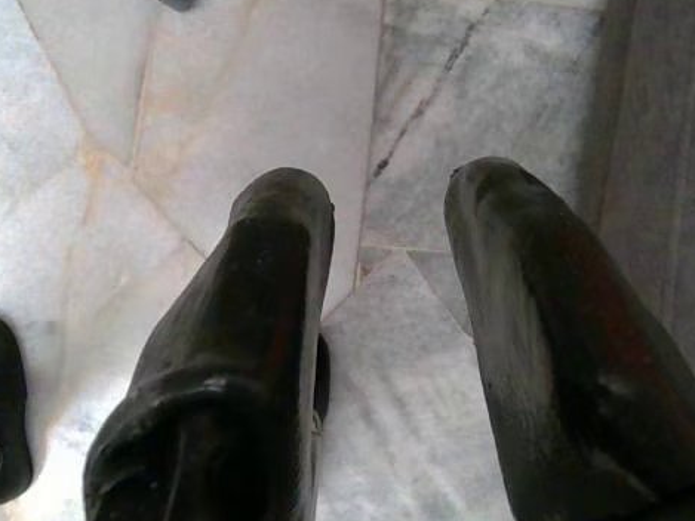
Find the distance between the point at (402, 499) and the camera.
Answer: 26.8 inches.
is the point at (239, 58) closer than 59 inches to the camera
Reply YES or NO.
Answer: YES
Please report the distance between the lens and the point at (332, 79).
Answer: 26.4 inches from the camera.
